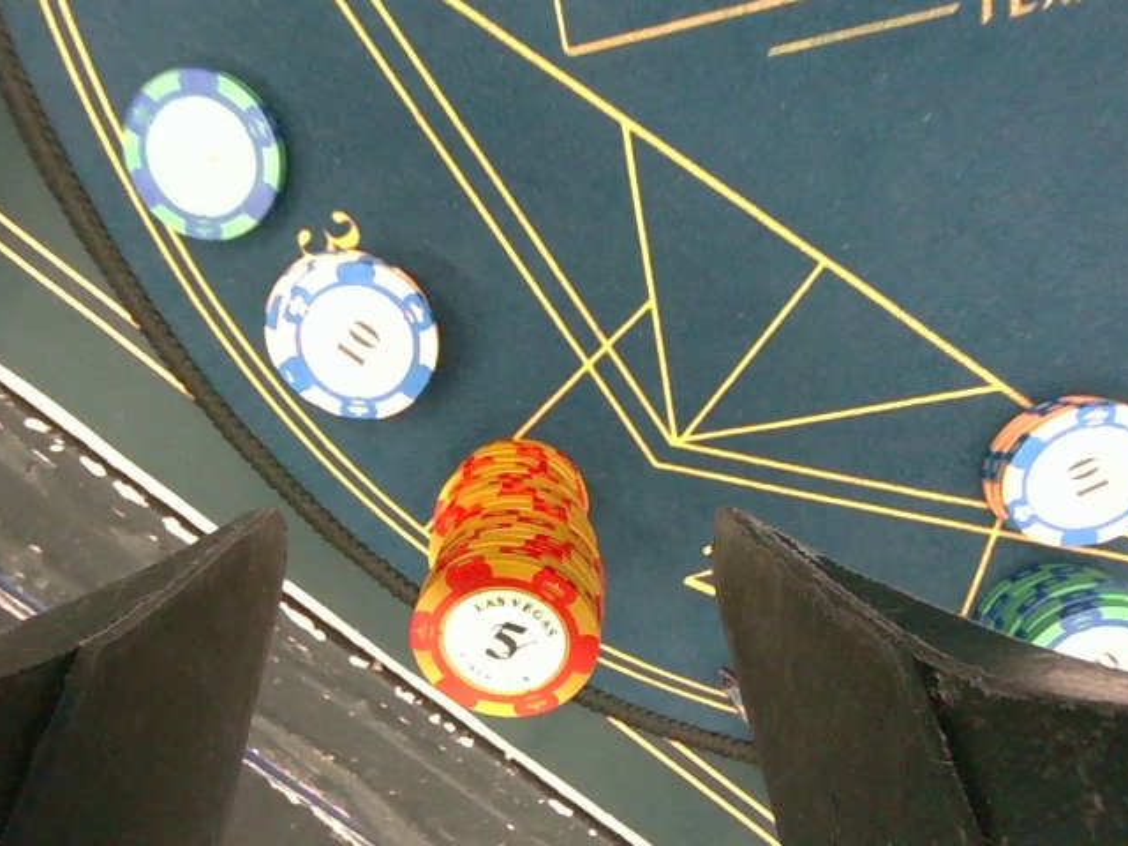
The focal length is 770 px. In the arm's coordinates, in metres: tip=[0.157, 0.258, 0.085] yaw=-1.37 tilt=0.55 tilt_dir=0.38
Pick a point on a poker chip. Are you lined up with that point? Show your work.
Poker chip: pixel (205, 150)
Spot straight below the gripper: (500, 540)
Error right in the picture ≈ -0.076 m
Error up in the picture ≈ 0.081 m
Picture right, in the arm's axes = (cos(yaw), sin(yaw)) = (cos(-1.37), sin(-1.37)) = (0.199, -0.980)
Picture up, in the arm's axes = (-sin(yaw), cos(yaw)) = (0.980, 0.199)
Move = error right × picture right + error up × picture up = -0.076 × (0.199, -0.980) + 0.081 × (0.980, 0.199) = (0.064, 0.091) m
New position = tip + move = (0.157, 0.258) + (0.064, 0.091) = (0.221, 0.349) m
Distance to move = √(0.064² + 0.091²) = 0.111 m
Lined up (within 0.02 m)? 0.111 ≥ 0.02, so no
